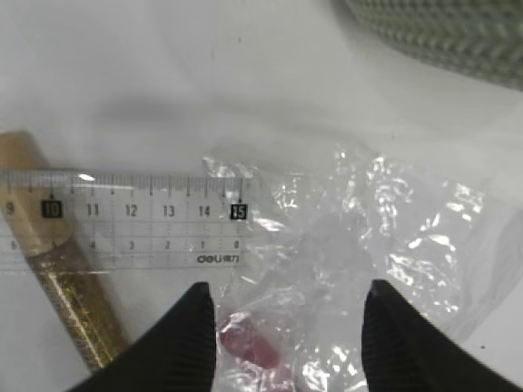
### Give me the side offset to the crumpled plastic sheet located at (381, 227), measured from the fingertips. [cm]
Right: 3.9 centimeters.

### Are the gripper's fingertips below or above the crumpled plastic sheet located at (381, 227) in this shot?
Below.

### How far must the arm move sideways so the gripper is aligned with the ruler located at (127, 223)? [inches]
Left: 1.8 inches.

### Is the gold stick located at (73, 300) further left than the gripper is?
Yes.

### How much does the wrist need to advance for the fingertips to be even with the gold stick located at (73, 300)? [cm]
1.0 centimeters.

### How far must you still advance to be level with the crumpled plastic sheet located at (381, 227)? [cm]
5.9 centimeters.

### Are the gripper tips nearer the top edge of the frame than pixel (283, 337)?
Yes.

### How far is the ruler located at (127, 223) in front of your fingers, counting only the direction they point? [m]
0.014 meters.

